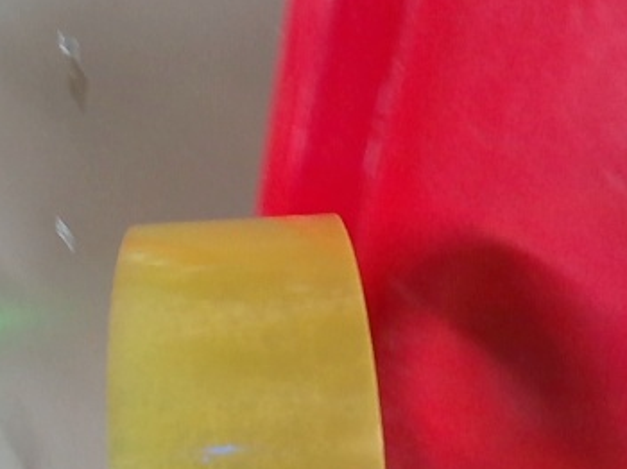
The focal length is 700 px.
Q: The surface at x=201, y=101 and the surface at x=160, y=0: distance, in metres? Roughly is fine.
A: Approximately 0.06 metres.
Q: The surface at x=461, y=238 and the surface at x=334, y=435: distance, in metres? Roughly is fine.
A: Approximately 0.11 metres.
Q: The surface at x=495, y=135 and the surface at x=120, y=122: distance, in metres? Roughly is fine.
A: Approximately 0.26 metres.
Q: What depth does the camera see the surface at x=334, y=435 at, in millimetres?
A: Estimated at 118 millimetres.
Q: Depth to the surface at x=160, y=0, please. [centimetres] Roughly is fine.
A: It's about 35 centimetres away.
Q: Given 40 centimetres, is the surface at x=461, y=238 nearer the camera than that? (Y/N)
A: Y.
